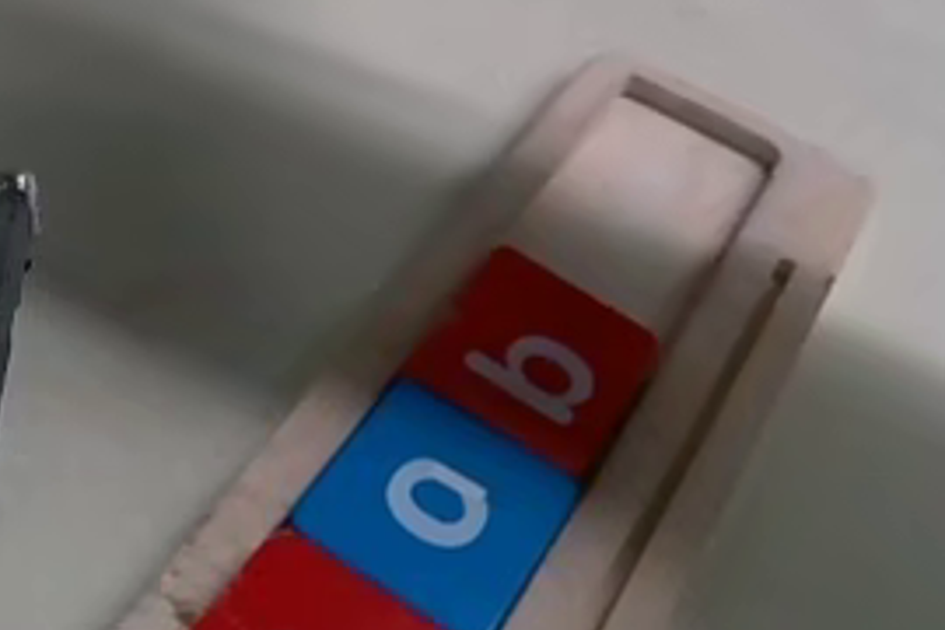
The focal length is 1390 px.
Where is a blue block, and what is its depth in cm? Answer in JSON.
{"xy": [428, 502], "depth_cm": 20.8}
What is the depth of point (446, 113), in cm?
28.0
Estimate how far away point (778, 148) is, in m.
0.285
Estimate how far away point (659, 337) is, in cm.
24.3
